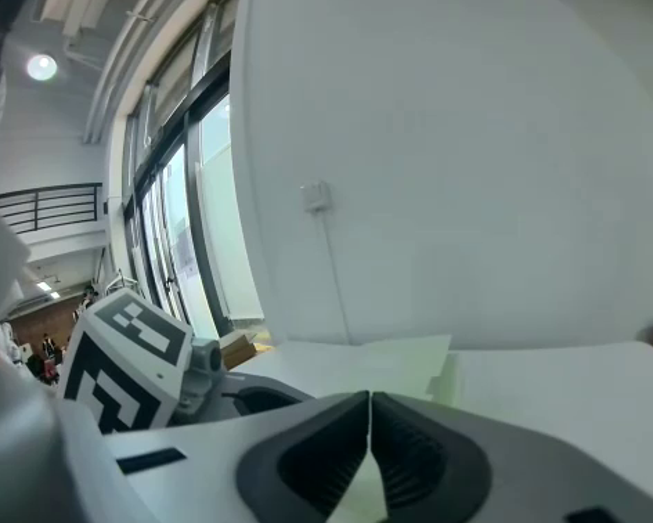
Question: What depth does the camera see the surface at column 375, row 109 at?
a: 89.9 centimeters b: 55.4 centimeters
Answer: b

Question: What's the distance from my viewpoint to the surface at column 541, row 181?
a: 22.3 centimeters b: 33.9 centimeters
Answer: b

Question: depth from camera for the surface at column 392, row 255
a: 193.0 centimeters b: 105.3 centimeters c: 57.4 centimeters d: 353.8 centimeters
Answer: c

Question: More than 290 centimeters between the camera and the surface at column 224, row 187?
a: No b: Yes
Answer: a

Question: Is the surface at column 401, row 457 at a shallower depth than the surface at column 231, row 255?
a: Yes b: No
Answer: a

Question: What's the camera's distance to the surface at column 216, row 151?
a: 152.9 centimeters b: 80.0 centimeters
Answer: a

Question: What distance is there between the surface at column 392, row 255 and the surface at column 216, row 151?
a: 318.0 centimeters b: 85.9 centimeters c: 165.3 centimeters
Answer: c

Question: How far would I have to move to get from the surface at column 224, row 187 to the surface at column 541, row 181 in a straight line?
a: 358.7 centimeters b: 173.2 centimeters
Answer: b

